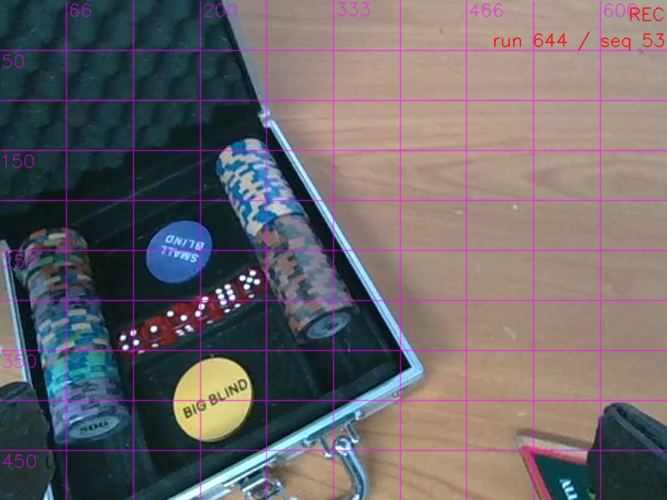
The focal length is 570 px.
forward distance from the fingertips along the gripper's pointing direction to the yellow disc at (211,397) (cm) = 17.1
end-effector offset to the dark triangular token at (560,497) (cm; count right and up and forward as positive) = 11.5, -16.9, 11.2
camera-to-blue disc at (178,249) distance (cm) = 38.4
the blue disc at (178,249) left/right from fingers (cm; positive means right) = -9.7
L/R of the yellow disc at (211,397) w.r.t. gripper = left
